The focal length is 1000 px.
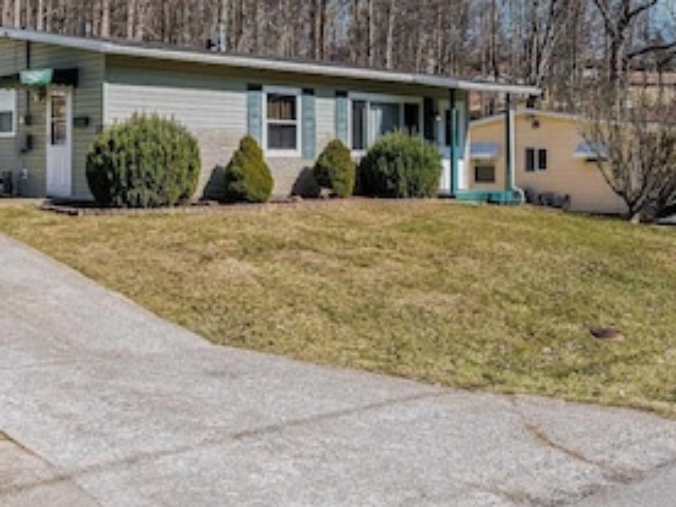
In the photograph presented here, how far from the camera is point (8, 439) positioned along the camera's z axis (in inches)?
232

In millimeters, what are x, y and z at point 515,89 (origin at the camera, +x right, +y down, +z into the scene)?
(4208, -3904, 23587)

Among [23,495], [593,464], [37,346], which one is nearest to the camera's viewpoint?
[23,495]

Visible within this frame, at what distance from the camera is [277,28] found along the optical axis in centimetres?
4113

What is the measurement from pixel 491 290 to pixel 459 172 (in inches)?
452

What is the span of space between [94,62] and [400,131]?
7843 mm

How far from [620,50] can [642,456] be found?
124ft

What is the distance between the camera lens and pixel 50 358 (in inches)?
317

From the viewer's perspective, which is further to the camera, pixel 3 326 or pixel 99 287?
pixel 99 287

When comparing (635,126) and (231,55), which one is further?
(635,126)

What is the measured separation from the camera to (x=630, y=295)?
13987mm

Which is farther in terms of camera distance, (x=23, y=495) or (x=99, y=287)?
(x=99, y=287)

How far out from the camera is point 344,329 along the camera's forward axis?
10592 millimetres

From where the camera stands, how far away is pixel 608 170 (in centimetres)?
2748

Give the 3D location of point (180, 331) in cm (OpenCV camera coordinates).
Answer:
(-152, 74, 967)

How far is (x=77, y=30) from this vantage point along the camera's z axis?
37.6 m

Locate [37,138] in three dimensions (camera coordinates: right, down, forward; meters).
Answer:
(-5.54, -2.13, 18.26)

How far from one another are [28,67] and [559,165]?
694 inches

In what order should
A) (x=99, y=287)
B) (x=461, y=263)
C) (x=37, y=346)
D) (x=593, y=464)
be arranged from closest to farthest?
(x=593, y=464), (x=37, y=346), (x=99, y=287), (x=461, y=263)

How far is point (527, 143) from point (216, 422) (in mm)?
26273

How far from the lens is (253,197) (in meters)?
18.1

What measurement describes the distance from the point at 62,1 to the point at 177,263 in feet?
87.0

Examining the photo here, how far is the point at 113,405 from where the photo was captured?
680 centimetres
